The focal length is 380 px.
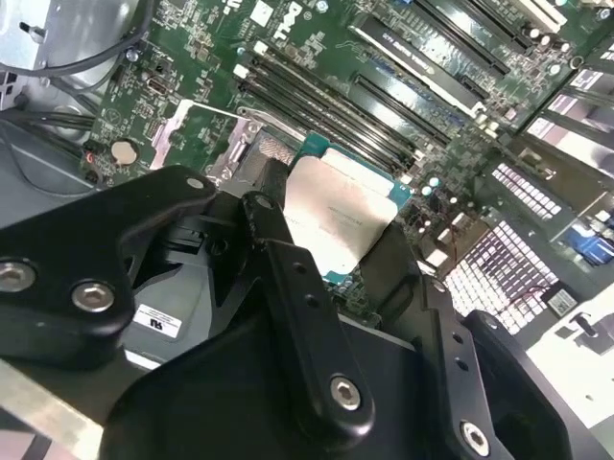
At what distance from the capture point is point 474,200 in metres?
0.328

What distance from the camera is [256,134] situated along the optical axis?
0.988 feet

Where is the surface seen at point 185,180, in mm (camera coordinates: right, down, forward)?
(-33, -13, 104)

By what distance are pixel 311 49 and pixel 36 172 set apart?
0.764 ft

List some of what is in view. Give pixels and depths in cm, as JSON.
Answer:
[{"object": "cpu", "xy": [338, 210], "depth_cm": 14.2}]

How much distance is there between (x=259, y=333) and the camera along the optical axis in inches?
2.96

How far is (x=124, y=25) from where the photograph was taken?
27.8 centimetres

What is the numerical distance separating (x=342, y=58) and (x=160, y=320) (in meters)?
0.226

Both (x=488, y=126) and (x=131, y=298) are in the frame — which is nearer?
(x=131, y=298)

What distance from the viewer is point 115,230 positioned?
0.076 metres

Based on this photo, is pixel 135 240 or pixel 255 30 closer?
pixel 135 240

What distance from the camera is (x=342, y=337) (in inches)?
2.87

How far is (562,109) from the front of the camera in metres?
0.287

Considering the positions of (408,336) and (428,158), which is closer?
(408,336)

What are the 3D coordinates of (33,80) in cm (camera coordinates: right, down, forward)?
(-21.8, -11.8, 30.1)

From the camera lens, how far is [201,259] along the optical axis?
0.105m

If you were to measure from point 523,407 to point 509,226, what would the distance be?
0.737 feet

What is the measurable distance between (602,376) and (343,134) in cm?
44.9
